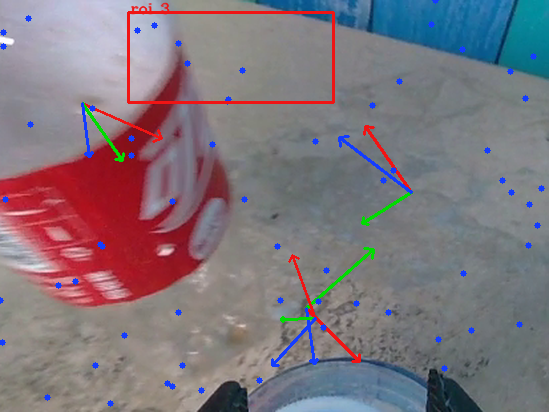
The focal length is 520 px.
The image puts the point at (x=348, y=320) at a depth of 257 millimeters.
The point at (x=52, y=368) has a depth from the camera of 263 millimeters.
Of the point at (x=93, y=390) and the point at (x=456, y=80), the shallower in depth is the point at (x=93, y=390).
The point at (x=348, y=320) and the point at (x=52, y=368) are 147 millimeters apart.
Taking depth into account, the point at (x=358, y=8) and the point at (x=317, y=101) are 93 millimeters apart.
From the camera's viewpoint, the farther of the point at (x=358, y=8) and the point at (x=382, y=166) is the point at (x=358, y=8).
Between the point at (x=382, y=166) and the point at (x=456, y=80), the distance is 88 millimeters.
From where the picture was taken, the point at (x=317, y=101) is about 339 millimeters away.
